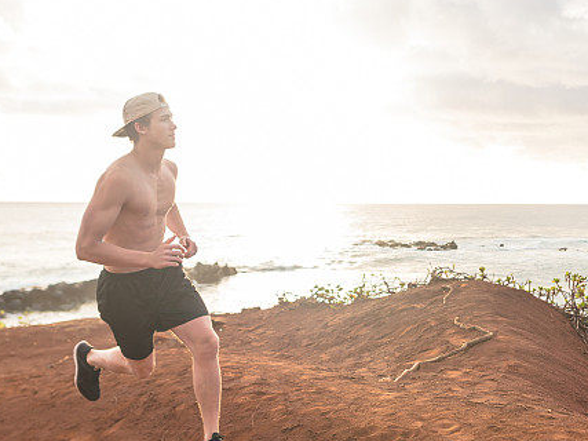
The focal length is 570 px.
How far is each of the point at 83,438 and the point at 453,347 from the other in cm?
384

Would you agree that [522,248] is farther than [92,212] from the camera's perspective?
Yes

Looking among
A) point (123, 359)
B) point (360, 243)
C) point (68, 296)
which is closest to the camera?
point (123, 359)

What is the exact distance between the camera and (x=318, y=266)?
33.9 meters

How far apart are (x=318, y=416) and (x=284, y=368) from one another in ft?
7.10

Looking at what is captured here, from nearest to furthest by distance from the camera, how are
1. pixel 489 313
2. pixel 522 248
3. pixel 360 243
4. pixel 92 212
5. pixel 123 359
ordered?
pixel 92 212
pixel 123 359
pixel 489 313
pixel 522 248
pixel 360 243

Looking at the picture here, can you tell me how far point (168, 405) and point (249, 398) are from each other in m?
0.78

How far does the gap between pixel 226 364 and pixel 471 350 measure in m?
2.84

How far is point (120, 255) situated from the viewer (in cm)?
366

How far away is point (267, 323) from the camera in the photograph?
10703 mm

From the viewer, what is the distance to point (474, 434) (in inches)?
141

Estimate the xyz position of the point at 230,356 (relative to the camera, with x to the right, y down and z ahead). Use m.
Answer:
(-0.85, 1.89, 8.04)

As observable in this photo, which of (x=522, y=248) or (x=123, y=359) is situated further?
(x=522, y=248)

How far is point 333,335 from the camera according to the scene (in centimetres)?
867

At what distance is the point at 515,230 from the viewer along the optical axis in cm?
7299

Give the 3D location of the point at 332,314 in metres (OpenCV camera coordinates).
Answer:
(0.70, 1.66, 9.89)

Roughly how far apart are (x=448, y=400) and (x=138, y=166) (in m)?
3.04

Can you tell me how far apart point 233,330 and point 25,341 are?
3902mm

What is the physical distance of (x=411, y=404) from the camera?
15.0 ft

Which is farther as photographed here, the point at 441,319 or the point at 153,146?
the point at 441,319

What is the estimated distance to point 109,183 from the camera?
12.3ft

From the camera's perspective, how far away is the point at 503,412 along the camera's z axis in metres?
4.06

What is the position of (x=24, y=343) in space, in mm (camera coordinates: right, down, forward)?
(-4823, 2260, 11023)
